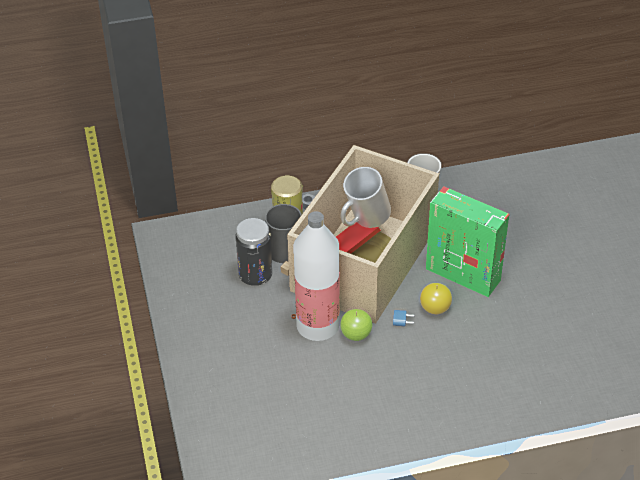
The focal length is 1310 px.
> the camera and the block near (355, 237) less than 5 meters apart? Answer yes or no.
yes
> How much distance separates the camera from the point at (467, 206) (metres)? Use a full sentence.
Relative to the camera, the point at (467, 206) sits at a depth of 2.64 meters.
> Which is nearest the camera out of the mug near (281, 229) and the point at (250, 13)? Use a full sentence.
Depth-wise, of the mug near (281, 229) and the point at (250, 13), the nearer is the mug near (281, 229).
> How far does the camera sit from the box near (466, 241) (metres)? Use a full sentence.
The box near (466, 241) has a depth from the camera of 2.66 meters.
